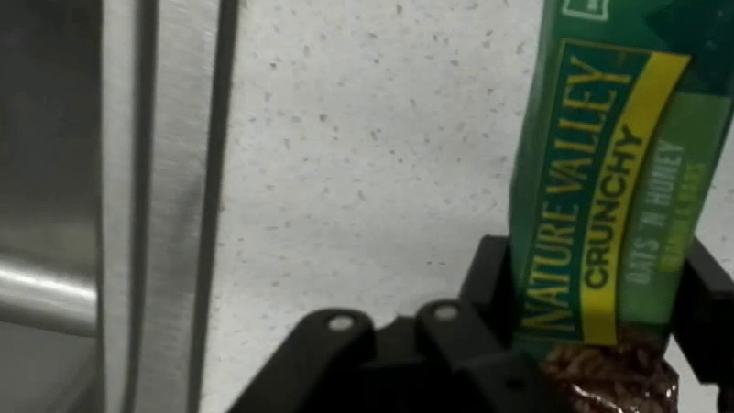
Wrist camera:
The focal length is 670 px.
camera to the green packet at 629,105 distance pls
about 118 mm
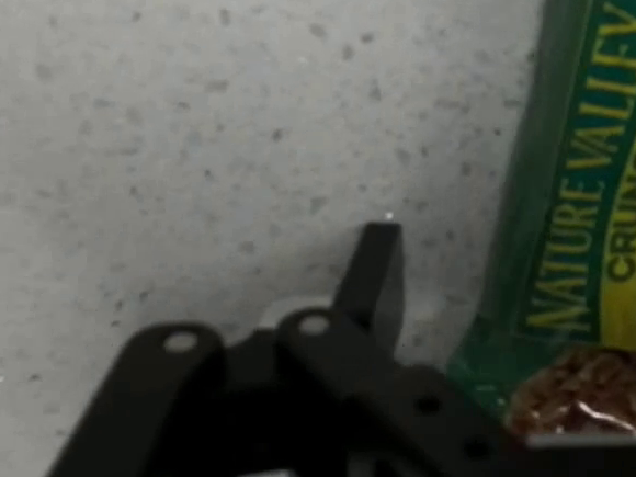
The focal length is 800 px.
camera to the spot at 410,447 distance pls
about 88 mm
